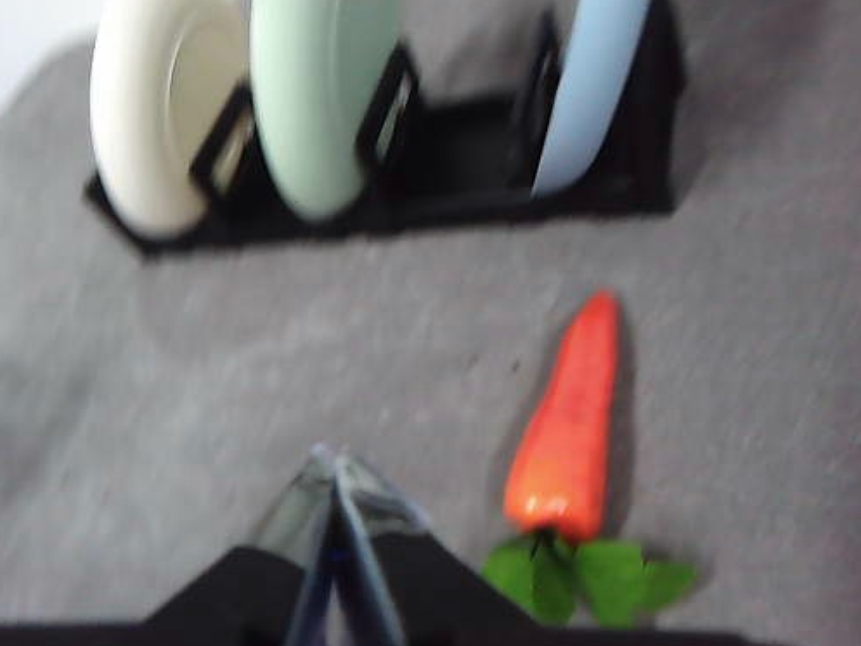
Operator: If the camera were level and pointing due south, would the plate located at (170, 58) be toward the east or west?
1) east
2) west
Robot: 1) east
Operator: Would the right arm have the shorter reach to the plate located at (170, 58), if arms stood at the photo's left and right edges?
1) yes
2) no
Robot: 2) no
